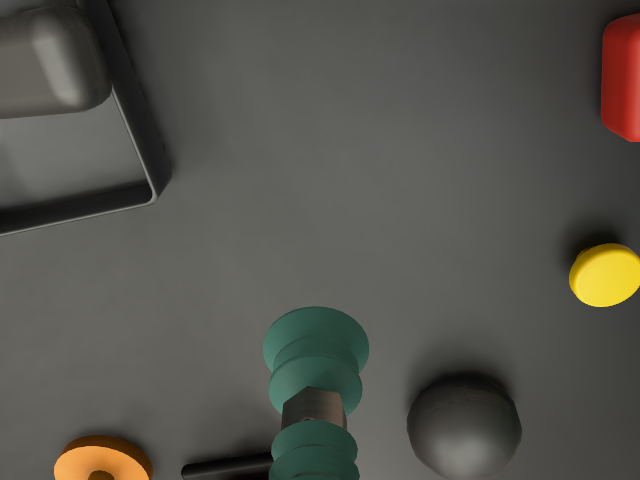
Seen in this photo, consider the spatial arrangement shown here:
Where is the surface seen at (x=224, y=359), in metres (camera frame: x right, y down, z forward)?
(-0.100, 0.125, 0.544)

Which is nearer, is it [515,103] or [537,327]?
[515,103]

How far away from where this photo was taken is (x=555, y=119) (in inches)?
16.63

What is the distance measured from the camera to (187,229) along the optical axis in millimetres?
472

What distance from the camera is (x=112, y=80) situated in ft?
1.19

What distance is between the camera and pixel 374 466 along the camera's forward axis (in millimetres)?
620

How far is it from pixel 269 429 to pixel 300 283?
20.1 cm

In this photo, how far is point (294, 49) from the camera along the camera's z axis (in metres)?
0.40

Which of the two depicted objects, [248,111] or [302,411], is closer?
[302,411]

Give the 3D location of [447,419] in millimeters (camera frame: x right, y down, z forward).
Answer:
(127, 178, 516)

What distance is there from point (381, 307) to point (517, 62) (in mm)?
249

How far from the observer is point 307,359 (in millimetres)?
106

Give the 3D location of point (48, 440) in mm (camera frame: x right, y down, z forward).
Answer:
(-315, 232, 603)

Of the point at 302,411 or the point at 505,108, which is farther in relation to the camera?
the point at 505,108

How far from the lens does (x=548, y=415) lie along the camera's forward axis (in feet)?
1.90

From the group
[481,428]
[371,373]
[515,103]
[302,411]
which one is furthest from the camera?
[371,373]

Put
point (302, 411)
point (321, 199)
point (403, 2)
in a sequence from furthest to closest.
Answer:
point (321, 199)
point (403, 2)
point (302, 411)

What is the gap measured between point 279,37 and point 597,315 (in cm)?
39.9

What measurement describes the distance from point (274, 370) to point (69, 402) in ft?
1.81

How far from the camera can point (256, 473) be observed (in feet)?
1.97

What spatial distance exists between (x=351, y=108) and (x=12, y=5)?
0.862 ft

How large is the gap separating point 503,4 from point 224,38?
0.21m

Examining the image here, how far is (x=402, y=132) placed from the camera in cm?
42.8
